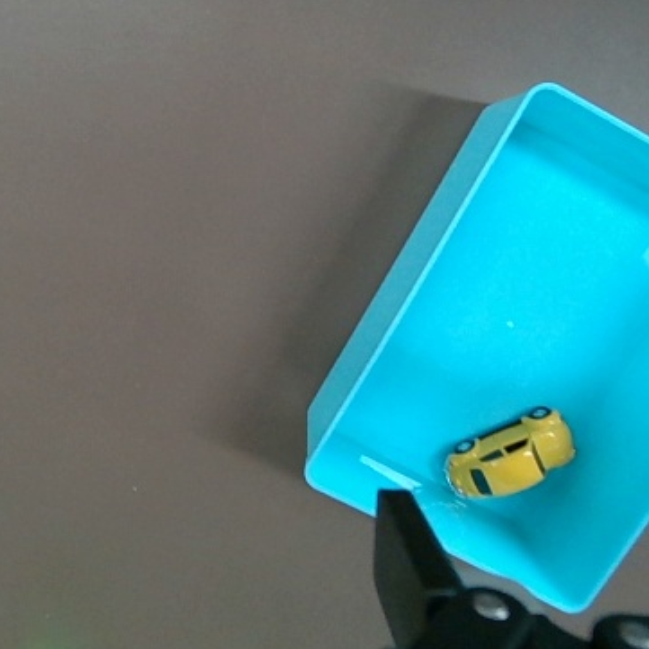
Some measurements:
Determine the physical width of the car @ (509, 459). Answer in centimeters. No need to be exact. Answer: It measures about 5 cm.
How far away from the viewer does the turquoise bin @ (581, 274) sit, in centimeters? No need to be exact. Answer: 56 cm from the camera.
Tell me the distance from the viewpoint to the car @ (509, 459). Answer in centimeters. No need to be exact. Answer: It's roughly 55 cm from the lens.
